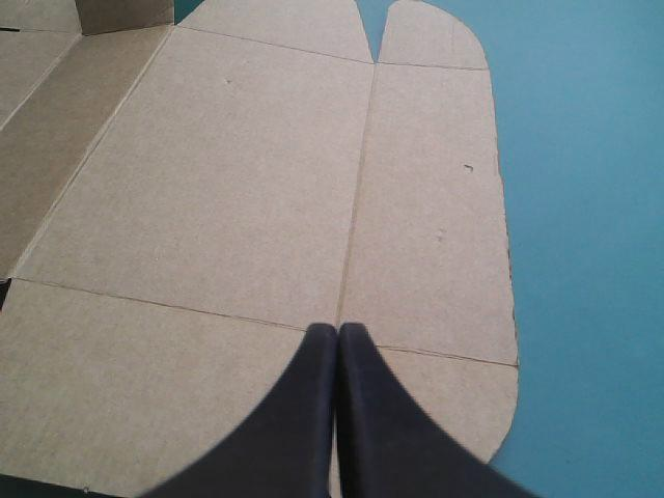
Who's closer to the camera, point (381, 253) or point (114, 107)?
Point (381, 253)
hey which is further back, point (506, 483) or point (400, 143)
Point (400, 143)
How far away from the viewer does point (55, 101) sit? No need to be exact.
425 millimeters
